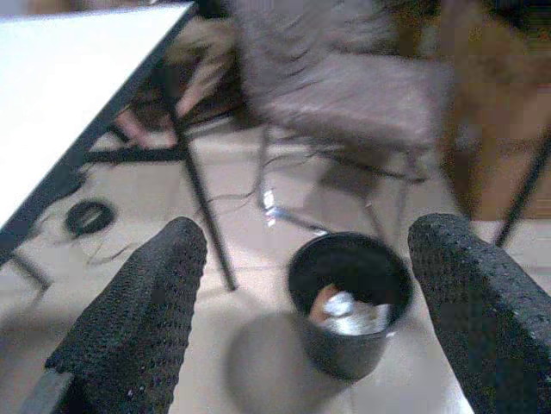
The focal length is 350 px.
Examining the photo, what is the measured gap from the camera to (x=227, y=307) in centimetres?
92.6

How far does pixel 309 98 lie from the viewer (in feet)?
2.794

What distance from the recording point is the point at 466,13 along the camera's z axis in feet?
3.365

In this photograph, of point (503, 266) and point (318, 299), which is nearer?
point (503, 266)

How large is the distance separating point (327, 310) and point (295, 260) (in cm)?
16.2

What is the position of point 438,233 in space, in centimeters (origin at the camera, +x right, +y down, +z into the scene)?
(3.9, 0.6, 8.5)

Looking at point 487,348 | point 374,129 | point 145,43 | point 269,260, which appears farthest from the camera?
point 269,260

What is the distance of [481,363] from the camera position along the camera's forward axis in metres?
0.068

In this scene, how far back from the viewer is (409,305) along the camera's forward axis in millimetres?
633

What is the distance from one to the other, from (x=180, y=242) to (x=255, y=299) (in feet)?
2.897

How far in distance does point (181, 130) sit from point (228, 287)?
1.600 ft

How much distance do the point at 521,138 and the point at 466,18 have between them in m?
0.430

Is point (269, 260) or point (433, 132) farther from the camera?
point (269, 260)

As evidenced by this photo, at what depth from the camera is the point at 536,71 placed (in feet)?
2.554

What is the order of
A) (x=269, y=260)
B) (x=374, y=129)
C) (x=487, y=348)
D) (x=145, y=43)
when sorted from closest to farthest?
(x=487, y=348), (x=145, y=43), (x=374, y=129), (x=269, y=260)

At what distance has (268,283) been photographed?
96.6 cm

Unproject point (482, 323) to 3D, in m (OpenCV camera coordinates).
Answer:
(0.040, 0.022, 0.067)

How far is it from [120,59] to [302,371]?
2.366 ft

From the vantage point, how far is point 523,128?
83.6 centimetres

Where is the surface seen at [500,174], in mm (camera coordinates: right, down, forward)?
(591, -90, 918)

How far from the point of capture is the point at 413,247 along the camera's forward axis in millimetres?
99

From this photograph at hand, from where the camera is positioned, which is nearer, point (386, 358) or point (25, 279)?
point (386, 358)
